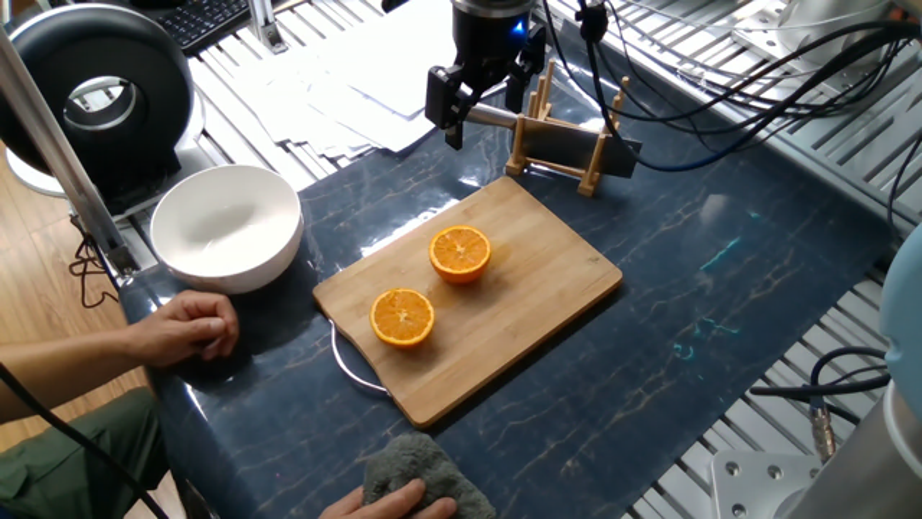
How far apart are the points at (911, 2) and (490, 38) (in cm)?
34.5
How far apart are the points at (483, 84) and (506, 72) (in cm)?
4.0
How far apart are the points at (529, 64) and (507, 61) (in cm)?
6.9
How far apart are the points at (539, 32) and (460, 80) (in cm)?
9.6
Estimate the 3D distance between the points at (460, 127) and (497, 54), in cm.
9.5
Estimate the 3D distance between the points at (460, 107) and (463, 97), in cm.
1.0
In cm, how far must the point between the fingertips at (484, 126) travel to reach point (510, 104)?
4.4
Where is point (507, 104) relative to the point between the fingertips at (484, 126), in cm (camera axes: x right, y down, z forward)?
2.7, -2.9, 1.9
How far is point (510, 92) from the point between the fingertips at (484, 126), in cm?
4.8
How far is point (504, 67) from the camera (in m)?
0.690
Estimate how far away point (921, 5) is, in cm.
35.6
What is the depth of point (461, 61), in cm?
65.9
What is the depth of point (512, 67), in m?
0.685
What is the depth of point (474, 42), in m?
0.630
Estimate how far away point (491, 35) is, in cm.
62.0
